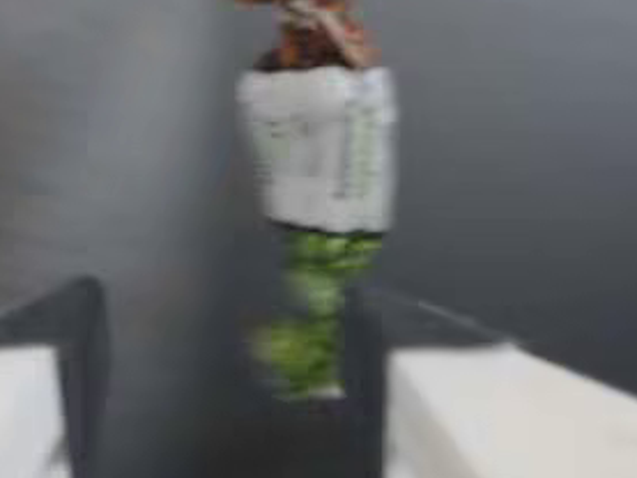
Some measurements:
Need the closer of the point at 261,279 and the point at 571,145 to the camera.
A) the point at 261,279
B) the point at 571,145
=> A) the point at 261,279
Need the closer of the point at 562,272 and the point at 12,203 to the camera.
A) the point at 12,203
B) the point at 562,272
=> A) the point at 12,203
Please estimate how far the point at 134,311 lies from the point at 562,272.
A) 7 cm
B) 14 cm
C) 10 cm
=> B) 14 cm
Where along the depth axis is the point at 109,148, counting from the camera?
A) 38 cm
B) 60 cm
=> A) 38 cm
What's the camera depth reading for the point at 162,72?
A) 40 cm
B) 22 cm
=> A) 40 cm
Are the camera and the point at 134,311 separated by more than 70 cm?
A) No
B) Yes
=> A) No
